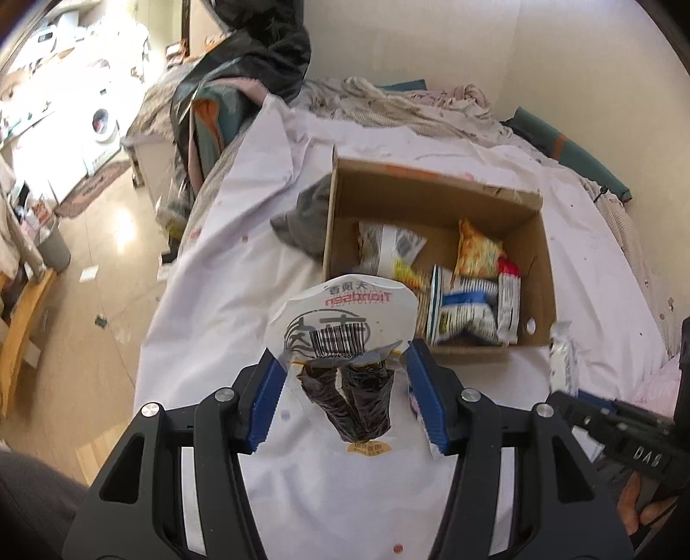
Query: Find the depth of the grey cloth at (302, 219). Tell me briefly.
Result: 15.1 inches, roughly.
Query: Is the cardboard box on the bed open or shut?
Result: The cardboard box is open at the top.
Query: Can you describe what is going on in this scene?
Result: A black gripper with blue pads is at a packet with dark contents above a bed covered with a white sheet. Behind it is a cardboard box holding several packets, and crumpled bedding lies around the edges. To the left is a shiny tiled floor with a wooden bench and a washing machine in the background.
Query: how far away is the yellow packet at (476, 252) from the open cardboard box at (545, 262)
Tell me briefly.
Result: They're about 3.9 inches apart.
Query: what is distance of the yellow packet at (476, 252) to the camera
Tell me briefly.
Result: Its depth is about 12.4 inches.
Query: Say the depth of the open cardboard box at (545, 262). Tell me briefly.
Result: 10.7 inches from the camera.
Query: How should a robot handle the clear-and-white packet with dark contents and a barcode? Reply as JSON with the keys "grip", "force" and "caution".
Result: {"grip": "pinch the packet from both sides between the jaws", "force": "gentle but firm enough that it does not slip", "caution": "avoid squeezing hard, since the thin wrapping could burst or the contents could be crushed"}
